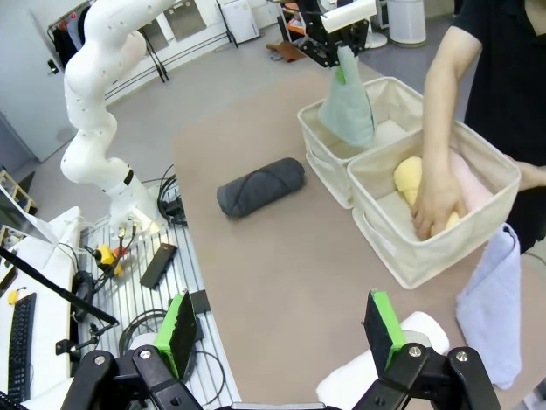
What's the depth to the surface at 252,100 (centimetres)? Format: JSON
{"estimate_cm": 108.5}

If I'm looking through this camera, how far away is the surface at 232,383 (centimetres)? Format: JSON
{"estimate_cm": 64.1}

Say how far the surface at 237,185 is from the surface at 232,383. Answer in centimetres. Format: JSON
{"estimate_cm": 45.4}

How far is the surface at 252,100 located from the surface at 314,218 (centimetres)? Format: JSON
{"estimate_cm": 58.3}

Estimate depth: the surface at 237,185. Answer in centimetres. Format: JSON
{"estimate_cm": 71.7}

